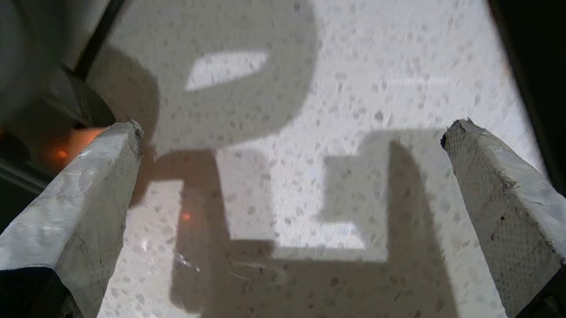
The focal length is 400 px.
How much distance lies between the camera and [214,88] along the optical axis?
0.186 meters

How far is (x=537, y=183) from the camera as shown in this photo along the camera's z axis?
0.095m

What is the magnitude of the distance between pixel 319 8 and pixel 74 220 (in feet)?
0.511

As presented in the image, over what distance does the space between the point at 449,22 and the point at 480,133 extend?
9.1cm

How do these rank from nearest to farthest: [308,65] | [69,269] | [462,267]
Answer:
[69,269] < [462,267] < [308,65]

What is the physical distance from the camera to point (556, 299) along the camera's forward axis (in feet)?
0.250

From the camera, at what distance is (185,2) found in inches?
8.12

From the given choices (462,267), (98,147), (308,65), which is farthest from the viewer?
(308,65)

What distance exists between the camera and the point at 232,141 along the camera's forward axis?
0.176m

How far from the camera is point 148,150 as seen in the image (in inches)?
7.02

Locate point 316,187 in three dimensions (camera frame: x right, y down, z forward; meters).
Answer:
(0.013, 0.012, 0.164)

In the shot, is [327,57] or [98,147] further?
[327,57]

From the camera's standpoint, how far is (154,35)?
201 millimetres

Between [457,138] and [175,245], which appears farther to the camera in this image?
[175,245]

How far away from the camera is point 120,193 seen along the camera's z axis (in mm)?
105

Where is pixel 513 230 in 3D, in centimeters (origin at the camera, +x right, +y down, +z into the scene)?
(5.1, 1.6, 9.1)

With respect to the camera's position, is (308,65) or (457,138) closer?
(457,138)

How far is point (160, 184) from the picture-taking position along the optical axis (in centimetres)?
17.2

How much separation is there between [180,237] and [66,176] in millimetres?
75

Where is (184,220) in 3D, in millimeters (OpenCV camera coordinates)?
(-41, 26, 165)

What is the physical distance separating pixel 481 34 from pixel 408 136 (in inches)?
2.37

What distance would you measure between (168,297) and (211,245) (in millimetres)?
26

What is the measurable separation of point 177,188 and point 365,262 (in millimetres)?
82
